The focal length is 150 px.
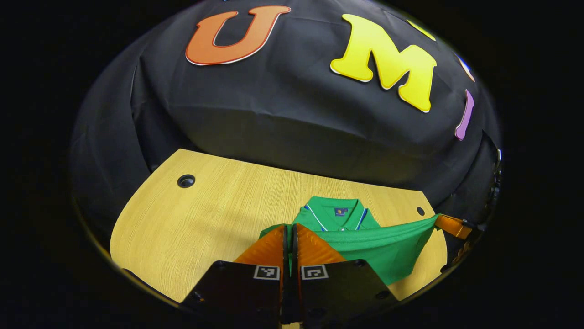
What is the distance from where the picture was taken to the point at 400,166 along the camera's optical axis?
396mm

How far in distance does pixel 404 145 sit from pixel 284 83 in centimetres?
40.1

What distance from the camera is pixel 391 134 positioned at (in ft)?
1.10

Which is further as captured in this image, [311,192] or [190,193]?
[311,192]

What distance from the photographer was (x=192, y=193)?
290 millimetres

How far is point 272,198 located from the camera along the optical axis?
0.34m

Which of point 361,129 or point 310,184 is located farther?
point 310,184

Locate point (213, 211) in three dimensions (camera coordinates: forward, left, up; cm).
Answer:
(26.9, 16.6, -10.7)

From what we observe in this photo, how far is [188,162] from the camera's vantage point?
0.37 metres

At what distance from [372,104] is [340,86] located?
99 mm

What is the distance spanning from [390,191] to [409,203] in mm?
106

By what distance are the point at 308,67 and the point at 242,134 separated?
10.28 inches

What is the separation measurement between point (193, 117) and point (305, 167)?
1.265 feet

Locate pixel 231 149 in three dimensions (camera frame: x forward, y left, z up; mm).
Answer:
(415, 182, 64)

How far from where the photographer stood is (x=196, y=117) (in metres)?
0.34

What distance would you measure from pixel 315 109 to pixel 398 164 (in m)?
0.34

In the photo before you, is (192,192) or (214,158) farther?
(214,158)

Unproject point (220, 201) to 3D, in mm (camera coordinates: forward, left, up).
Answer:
(295, 161, -87)

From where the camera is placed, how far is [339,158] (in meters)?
0.41

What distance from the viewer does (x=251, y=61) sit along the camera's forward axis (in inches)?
10.05

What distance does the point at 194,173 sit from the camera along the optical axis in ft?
1.12
